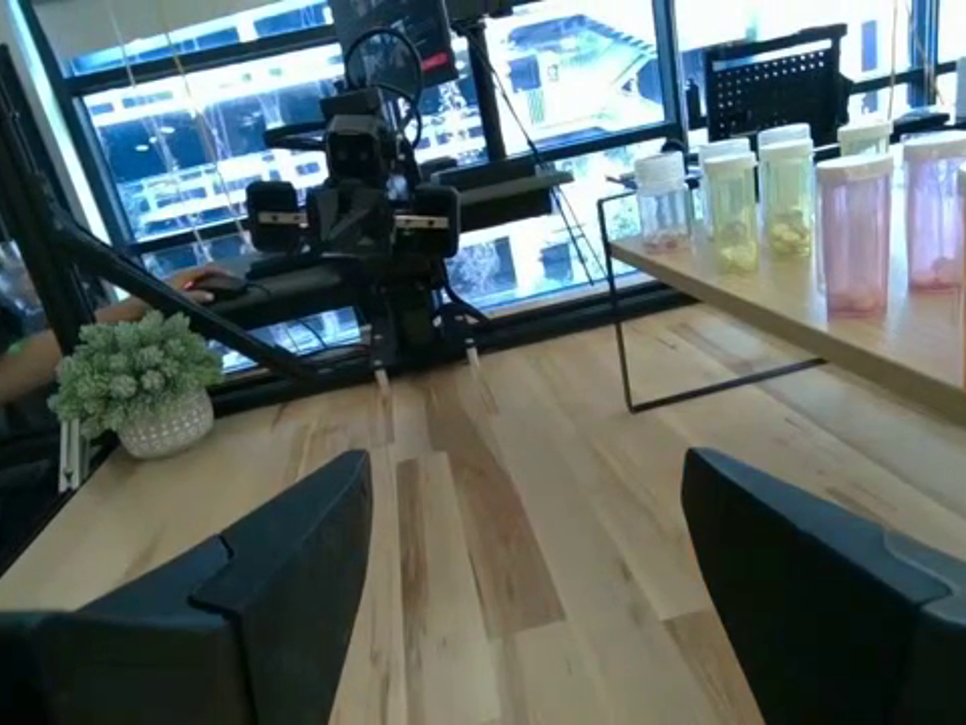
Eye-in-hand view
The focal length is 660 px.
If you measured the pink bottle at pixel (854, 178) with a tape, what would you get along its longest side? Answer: Looks like 6.4 centimeters.
